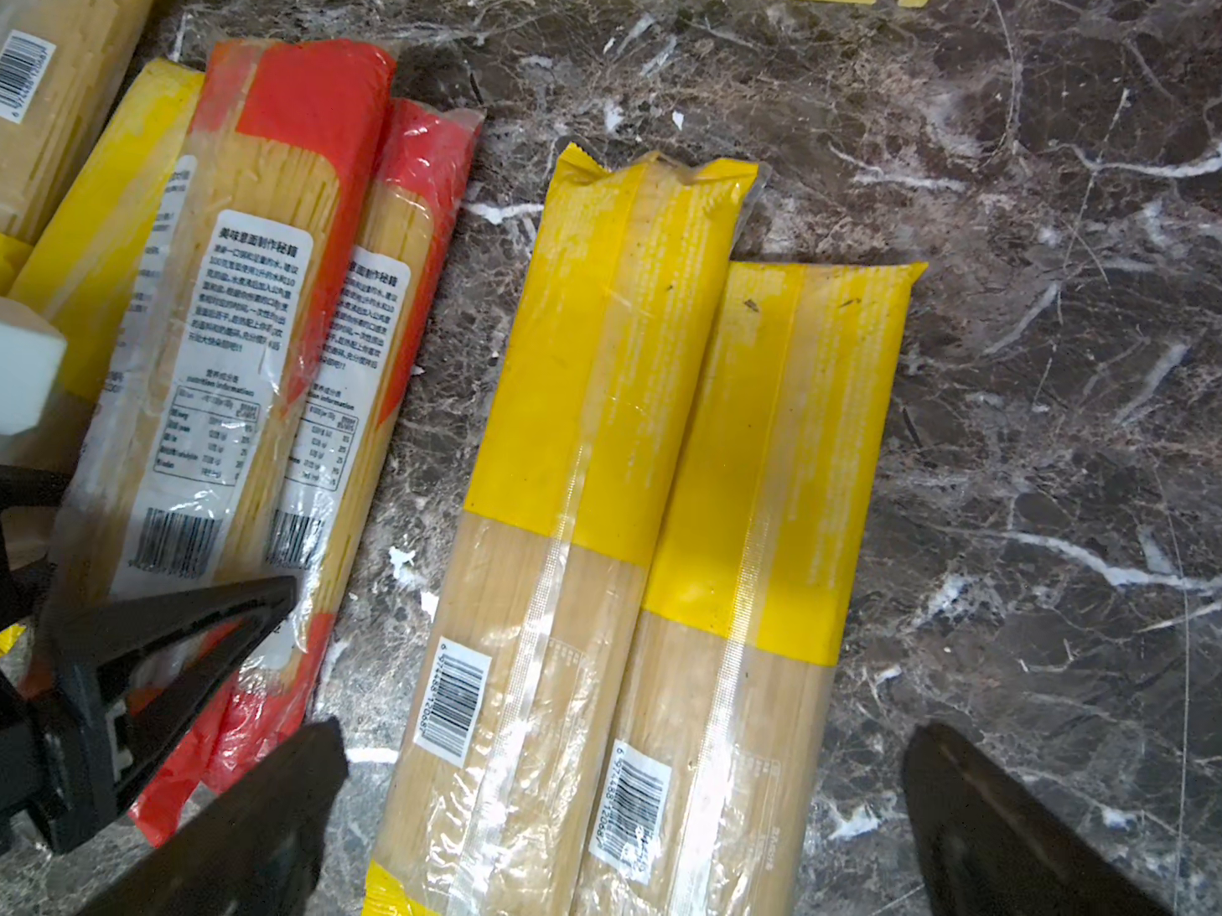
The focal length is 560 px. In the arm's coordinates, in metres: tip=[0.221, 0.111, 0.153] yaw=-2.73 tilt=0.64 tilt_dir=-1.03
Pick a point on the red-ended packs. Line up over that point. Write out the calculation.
Red-ended packs: at (260, 327)
Going straight down, the gripper lands at: (651, 629)
Gap right in the picture ≈ -0.141 m
Gap up in the picture ≈ 0.101 m
Picture right, in the arm's axes = (cos(yaw), sin(yaw)) = (cos(-2.73), sin(-2.73)) = (-0.916, -0.400)
Picture up, in the arm's axes = (-sin(yaw), cos(yaw)) = (0.400, -0.916)
Move = gap right * picture right + gap up * picture up = -0.141 * (-0.916, -0.400) + 0.101 * (0.400, -0.916) = (0.170, -0.036) m
Goal = tip + move = (0.221, 0.111) + (0.170, -0.036) = (0.391, 0.075) m
Length of the move = sqrt(0.170^2 + (-0.036)^2) = 0.174 m
Already lined up (within 0.02 m)? 0.174 >= 0.02, so no
